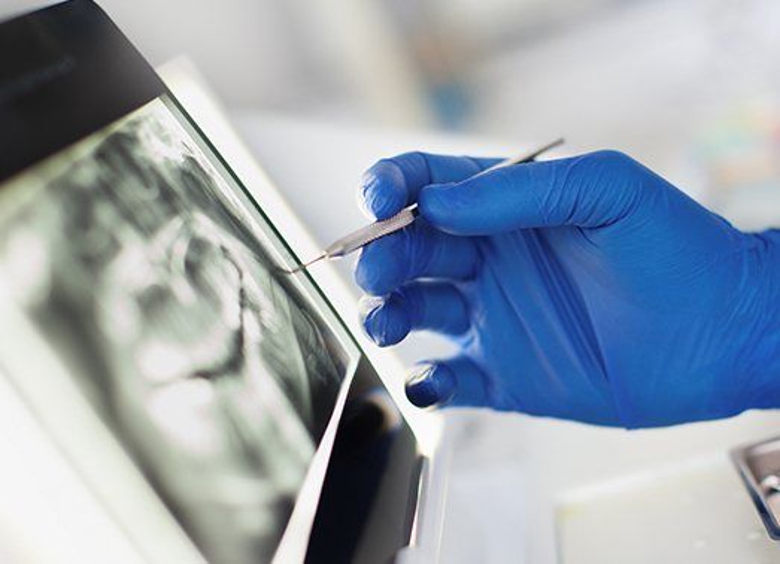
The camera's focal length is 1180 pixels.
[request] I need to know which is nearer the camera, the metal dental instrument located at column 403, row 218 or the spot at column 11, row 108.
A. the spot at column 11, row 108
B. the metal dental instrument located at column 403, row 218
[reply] A
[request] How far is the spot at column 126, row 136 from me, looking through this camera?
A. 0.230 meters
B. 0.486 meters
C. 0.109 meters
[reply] B
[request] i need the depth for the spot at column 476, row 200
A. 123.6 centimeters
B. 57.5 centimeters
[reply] B
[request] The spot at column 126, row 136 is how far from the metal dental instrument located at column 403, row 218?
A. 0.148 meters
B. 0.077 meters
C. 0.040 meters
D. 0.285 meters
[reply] A
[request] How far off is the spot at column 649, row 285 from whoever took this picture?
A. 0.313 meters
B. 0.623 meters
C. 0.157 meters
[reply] B
